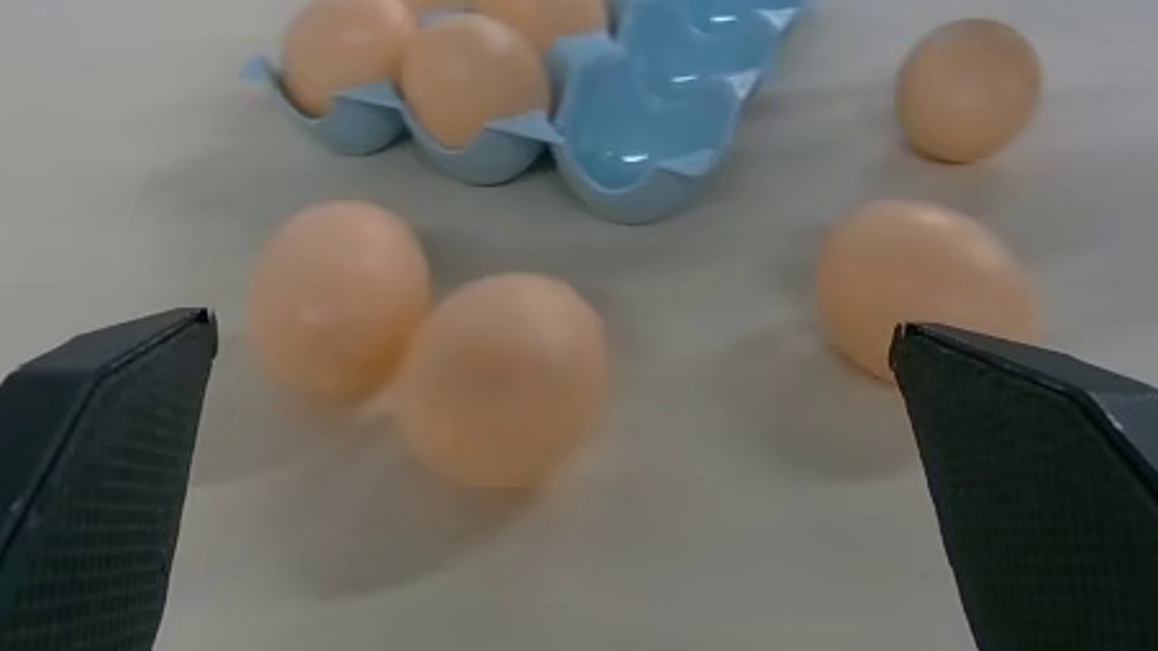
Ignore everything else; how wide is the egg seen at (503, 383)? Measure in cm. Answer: I'd estimate 4.0 centimeters.
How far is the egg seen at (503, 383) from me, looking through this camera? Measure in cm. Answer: That's 18.4 centimeters.
